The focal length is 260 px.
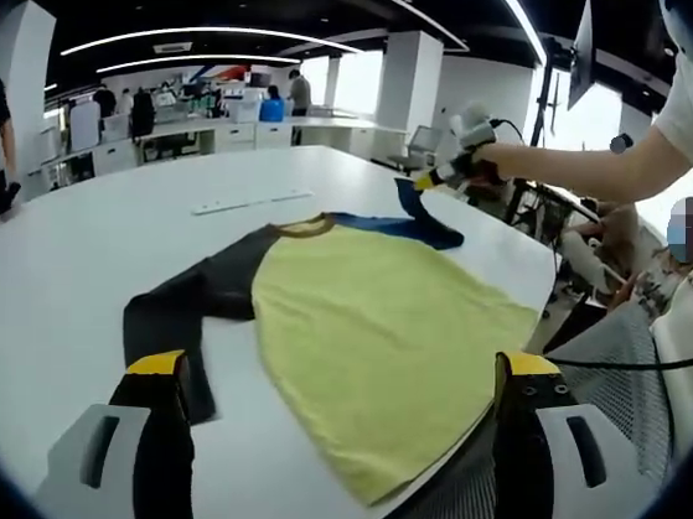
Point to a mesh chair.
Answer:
[625, 359]

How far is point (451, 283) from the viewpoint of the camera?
39.1 centimetres

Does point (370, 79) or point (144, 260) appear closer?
point (144, 260)

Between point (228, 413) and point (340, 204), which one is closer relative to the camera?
point (228, 413)

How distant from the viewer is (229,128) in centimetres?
198.6

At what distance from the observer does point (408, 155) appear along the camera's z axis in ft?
10.973

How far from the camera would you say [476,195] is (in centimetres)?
234.7

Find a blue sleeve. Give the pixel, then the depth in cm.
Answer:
(420,223), 53.7 cm

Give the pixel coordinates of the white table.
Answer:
(44, 271)

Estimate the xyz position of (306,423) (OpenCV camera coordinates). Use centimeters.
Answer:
(-3.3, 14.2, 19.4)

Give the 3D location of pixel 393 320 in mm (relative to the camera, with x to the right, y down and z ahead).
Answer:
(58, 75, 313)

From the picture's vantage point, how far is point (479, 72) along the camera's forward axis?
12.294 ft

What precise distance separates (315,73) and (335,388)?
7.718 m

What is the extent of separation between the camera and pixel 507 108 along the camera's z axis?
363.7 centimetres

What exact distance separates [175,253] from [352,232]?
317 mm

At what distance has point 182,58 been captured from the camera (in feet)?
13.498

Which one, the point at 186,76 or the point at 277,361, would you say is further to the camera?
the point at 186,76

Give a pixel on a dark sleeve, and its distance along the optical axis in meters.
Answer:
[180, 314], 0.264 meters

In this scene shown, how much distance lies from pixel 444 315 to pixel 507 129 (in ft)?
16.702

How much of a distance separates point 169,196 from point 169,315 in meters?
0.438

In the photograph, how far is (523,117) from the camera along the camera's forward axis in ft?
11.376
